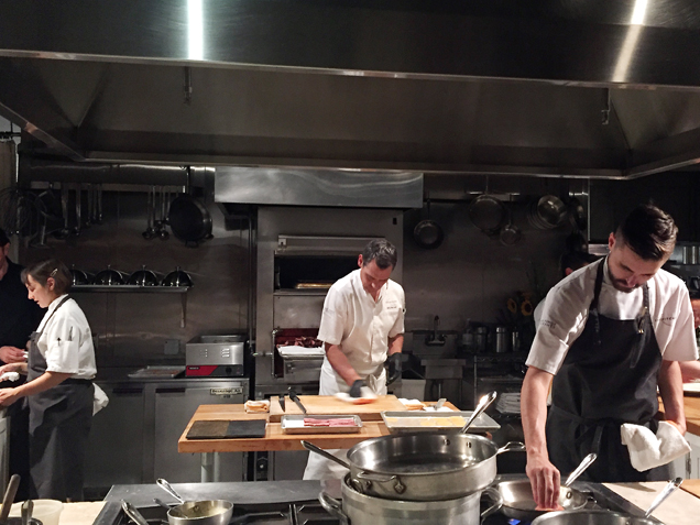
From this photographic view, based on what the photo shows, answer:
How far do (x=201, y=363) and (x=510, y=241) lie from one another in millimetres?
3179

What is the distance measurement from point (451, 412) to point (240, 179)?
260cm

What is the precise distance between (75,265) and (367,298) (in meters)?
3.16

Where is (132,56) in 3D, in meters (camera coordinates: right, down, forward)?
(-0.37, -0.35, 1.09)

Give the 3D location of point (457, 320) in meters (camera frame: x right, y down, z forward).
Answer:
(1.09, 0.59, 6.42)

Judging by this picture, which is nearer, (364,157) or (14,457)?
(364,157)

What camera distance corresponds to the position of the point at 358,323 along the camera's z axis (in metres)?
4.15

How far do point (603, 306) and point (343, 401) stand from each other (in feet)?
5.47

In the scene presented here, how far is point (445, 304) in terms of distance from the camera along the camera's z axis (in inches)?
253

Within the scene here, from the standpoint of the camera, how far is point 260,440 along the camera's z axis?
9.45 ft

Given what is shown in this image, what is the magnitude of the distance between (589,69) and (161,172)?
15.6ft

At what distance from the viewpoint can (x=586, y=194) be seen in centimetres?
563

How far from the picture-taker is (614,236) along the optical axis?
7.32ft

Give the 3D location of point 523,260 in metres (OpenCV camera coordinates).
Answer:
(1.79, -0.02, 6.53)

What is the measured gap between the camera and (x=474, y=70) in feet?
3.91

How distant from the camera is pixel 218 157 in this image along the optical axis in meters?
1.92

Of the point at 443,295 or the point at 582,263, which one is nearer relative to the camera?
the point at 582,263

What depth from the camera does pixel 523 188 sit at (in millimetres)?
5926

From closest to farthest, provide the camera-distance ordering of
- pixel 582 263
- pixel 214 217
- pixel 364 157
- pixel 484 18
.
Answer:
pixel 484 18
pixel 364 157
pixel 582 263
pixel 214 217

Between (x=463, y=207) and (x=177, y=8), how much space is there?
18.2ft

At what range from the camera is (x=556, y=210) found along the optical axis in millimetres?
6055

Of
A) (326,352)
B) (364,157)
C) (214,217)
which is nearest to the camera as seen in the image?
(364,157)

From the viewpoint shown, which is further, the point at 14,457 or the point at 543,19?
the point at 14,457
